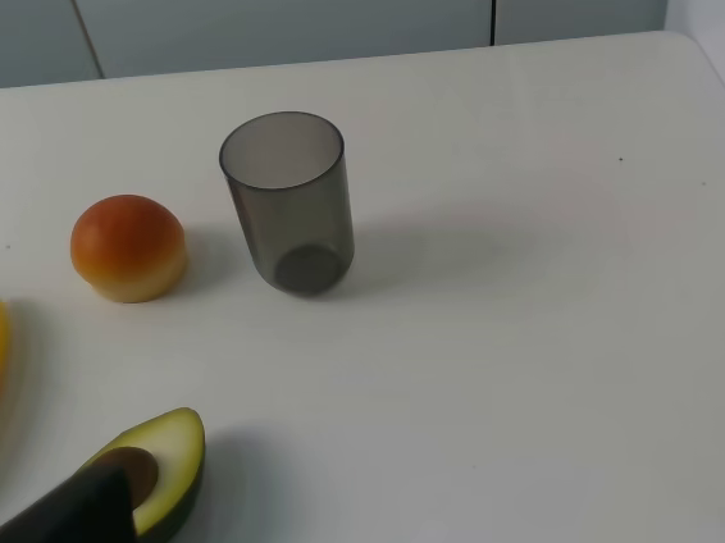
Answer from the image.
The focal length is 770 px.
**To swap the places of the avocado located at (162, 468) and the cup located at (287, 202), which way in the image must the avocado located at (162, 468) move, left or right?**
Right.

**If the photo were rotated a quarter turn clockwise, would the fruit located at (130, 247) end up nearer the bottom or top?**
Top.

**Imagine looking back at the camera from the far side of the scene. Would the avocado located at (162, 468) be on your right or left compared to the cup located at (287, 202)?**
Right.

